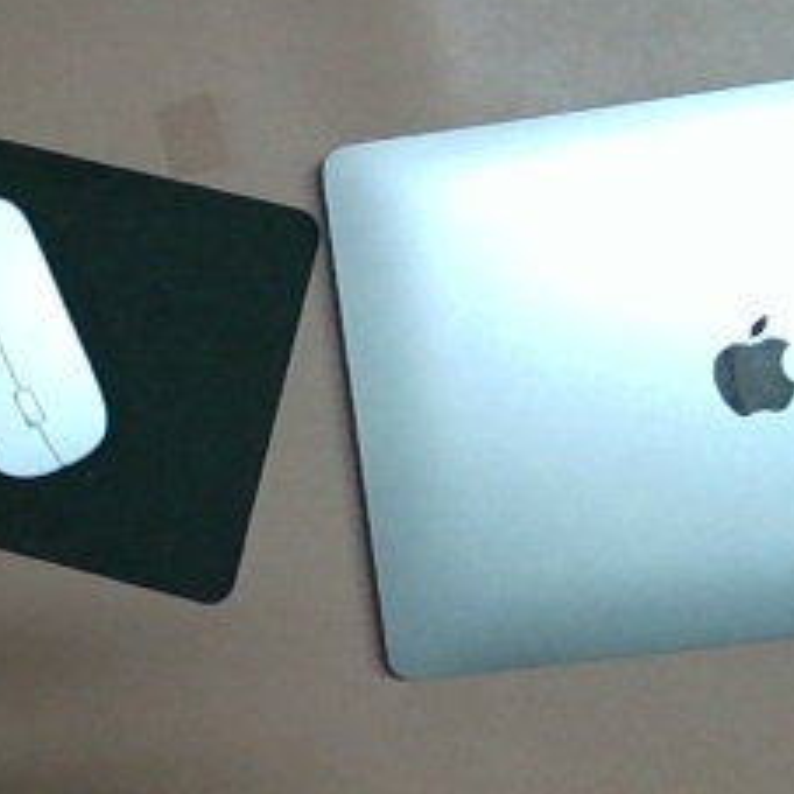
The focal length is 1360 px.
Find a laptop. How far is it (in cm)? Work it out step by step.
Position in the image: (767, 362)
Edge pixels: (726, 93), (790, 635)
Size in pixels = √((790 - 726)² + (635 - 93)²) = 546 px
Real size ≈ 20.8 cm
Depth = focal length · real size / size in pixels = 1360 · 20.8 / 546 = 51.8 cm
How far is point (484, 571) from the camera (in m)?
0.530
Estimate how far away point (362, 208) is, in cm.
52.7
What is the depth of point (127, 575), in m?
0.550
